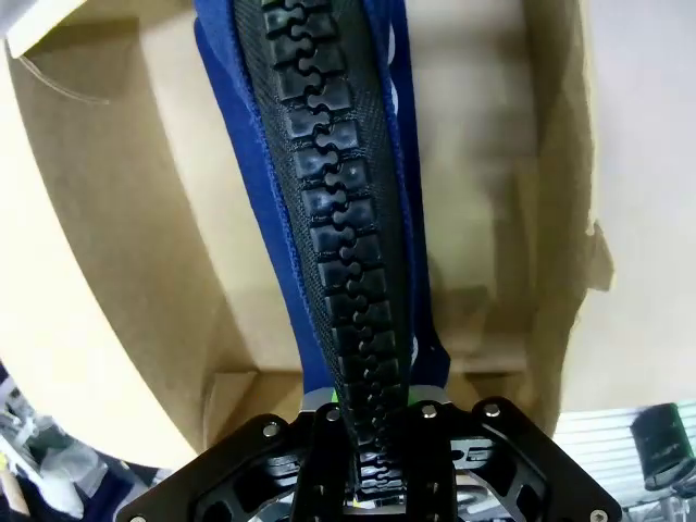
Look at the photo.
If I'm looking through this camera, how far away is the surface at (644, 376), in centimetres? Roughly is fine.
Roughly 21cm from the viewpoint.
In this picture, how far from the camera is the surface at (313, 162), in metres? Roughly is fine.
Roughly 0.07m.
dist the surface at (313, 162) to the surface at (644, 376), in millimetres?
Approximately 273mm.
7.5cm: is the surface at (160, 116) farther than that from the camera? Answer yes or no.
Yes.
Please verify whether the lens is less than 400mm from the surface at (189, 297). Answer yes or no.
Yes.
